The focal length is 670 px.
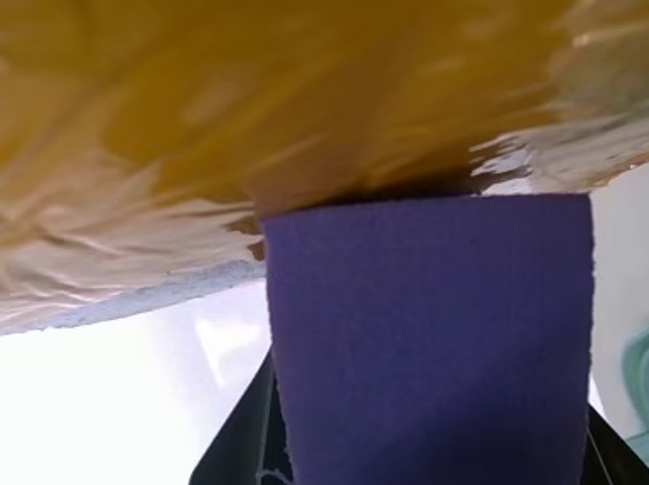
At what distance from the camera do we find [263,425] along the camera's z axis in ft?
0.227

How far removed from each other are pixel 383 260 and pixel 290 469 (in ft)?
0.076

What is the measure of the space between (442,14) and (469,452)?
1.51 inches

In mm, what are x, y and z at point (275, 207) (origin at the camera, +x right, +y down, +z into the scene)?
(-4, -3, 61)

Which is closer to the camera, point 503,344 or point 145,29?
point 145,29

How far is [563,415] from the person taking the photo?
0.196 feet

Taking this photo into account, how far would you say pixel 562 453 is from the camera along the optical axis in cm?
6.0

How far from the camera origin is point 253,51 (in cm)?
3.8

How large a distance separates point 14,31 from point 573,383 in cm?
5.2

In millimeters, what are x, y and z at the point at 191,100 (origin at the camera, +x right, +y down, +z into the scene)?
(-8, -9, 42)

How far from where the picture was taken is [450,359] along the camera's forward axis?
0.188ft

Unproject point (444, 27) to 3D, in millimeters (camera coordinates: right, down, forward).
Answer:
(7, -13, 41)

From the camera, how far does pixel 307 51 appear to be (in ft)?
0.129

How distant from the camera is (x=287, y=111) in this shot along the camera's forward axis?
0.046 meters

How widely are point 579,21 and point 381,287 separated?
2.5 centimetres

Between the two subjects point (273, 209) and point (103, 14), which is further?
point (273, 209)

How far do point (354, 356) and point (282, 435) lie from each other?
15mm

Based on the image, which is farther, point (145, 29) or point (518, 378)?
point (518, 378)

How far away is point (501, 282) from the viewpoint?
5.7 centimetres

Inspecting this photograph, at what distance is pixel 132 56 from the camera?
37 millimetres
